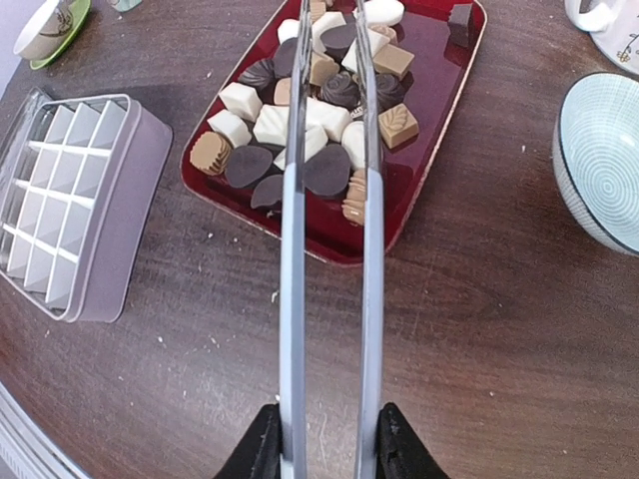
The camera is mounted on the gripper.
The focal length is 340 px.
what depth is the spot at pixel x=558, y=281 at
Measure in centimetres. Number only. 17.8
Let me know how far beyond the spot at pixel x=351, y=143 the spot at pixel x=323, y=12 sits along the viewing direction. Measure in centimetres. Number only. 3.2
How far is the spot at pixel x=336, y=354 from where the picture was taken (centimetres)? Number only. 20.1
